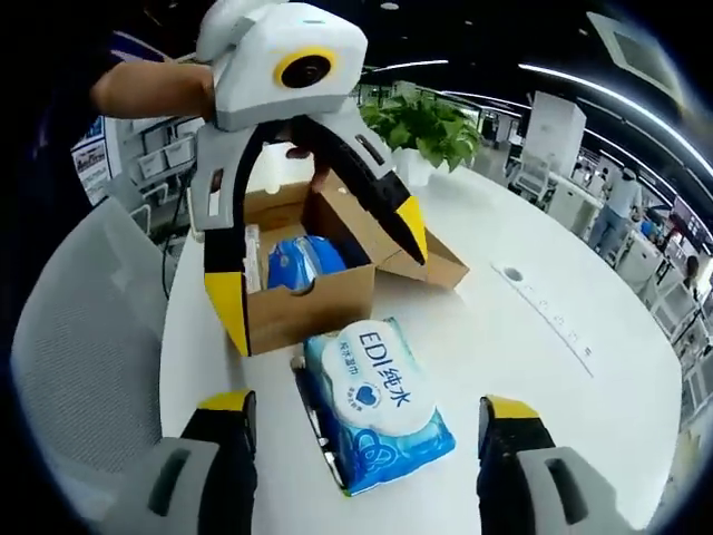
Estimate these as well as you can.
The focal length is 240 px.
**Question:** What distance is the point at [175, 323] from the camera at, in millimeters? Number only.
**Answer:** 257

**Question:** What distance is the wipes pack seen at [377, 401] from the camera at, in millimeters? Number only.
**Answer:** 153

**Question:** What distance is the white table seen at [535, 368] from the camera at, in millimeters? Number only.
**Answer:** 246

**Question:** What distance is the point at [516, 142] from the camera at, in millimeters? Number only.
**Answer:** 3875

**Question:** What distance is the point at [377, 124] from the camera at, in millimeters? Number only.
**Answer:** 570

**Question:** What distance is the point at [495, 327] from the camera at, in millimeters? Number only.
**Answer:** 297

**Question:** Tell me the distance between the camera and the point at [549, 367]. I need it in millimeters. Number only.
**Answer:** 245

